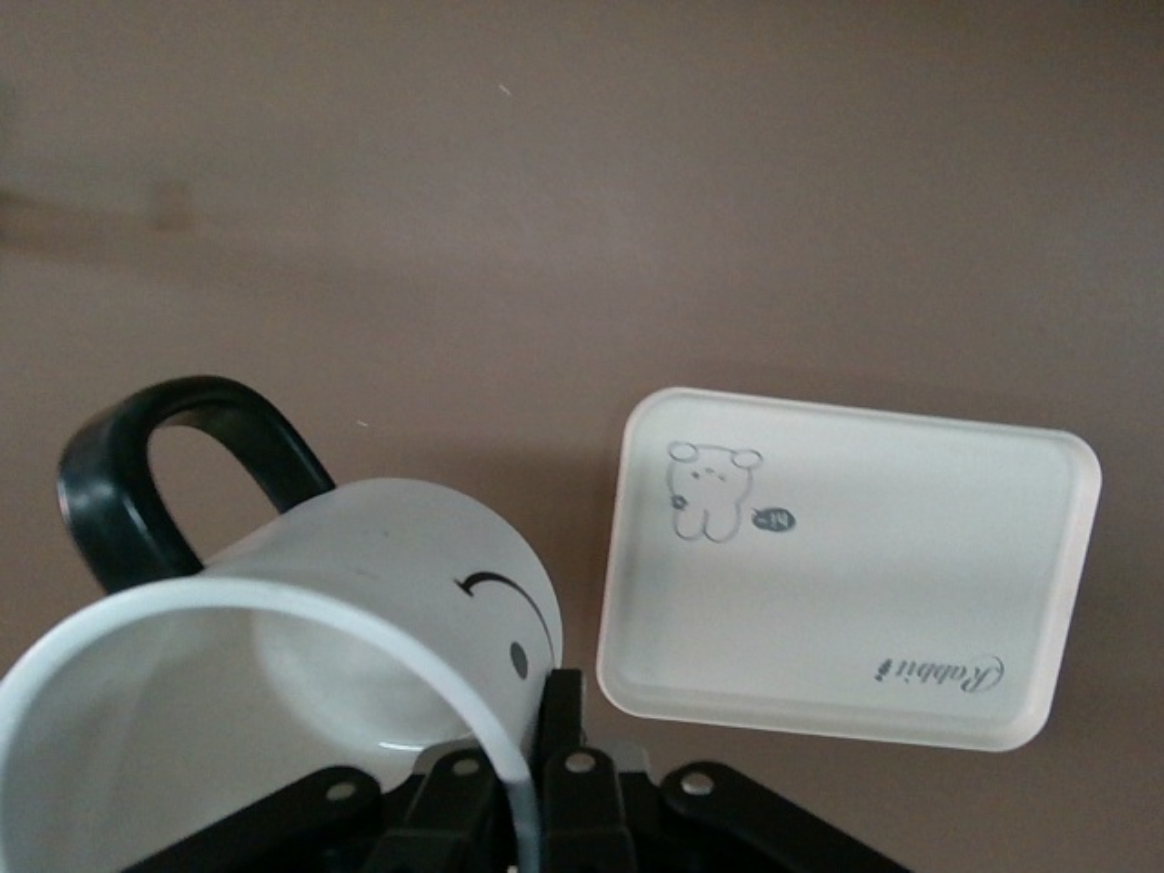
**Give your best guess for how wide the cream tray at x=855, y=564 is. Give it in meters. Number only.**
0.311

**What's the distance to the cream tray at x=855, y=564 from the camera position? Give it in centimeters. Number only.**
46.2

